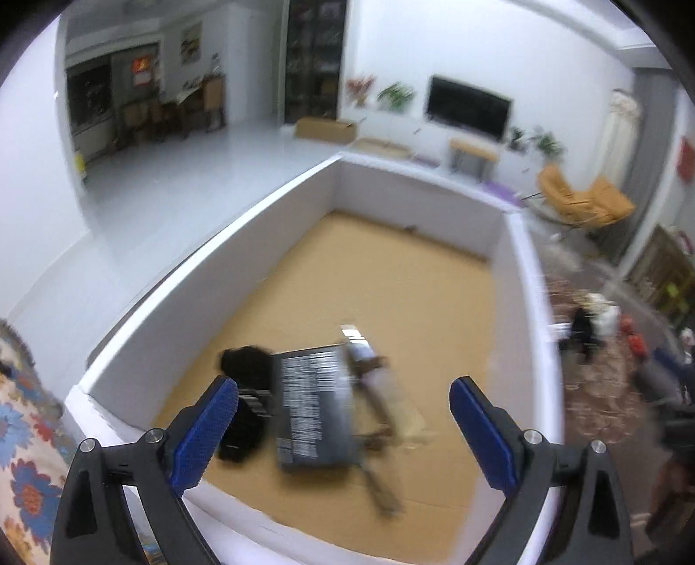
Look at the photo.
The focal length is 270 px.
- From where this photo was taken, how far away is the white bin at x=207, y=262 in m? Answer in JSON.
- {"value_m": 0.237}
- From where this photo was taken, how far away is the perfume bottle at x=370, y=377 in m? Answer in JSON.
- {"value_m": 0.255}
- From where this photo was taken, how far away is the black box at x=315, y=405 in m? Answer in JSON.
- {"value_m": 0.190}
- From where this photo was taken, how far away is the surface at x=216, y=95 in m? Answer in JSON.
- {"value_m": 2.909}
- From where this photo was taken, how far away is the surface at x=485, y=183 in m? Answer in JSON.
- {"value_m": 2.326}
